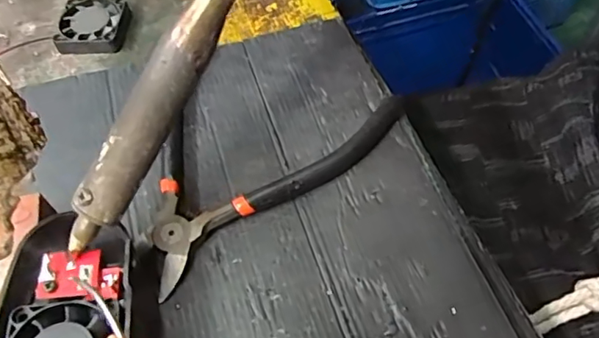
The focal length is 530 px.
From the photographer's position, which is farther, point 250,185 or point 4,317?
point 250,185

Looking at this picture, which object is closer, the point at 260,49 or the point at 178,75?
the point at 178,75

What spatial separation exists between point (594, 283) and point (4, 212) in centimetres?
32.3

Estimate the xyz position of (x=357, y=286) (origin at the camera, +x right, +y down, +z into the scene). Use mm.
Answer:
(26, 52, 239)

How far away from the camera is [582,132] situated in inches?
14.78

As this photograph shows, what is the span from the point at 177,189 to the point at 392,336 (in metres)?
0.121

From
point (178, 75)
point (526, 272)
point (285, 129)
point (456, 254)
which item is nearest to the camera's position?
point (178, 75)

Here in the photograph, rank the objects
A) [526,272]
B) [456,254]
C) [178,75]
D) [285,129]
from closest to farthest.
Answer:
[178,75] < [456,254] < [285,129] < [526,272]

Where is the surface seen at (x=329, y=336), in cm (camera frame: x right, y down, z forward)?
(1.3, 7.1, 22.8)

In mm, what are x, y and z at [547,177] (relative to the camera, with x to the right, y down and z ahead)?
(182, 6, 394)

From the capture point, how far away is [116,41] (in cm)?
32.5

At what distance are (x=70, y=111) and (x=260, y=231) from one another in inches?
5.34

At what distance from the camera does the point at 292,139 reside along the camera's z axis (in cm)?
28.6

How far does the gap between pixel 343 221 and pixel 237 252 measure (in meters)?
0.053

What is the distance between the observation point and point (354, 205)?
26.3cm

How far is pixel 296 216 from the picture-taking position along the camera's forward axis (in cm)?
26.0

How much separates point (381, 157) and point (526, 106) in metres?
0.215

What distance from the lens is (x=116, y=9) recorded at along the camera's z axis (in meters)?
0.334

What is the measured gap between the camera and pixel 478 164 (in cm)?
41.4

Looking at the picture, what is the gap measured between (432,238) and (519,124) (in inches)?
8.51

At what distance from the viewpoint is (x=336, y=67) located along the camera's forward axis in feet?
1.014

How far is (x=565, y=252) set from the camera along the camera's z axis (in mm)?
365
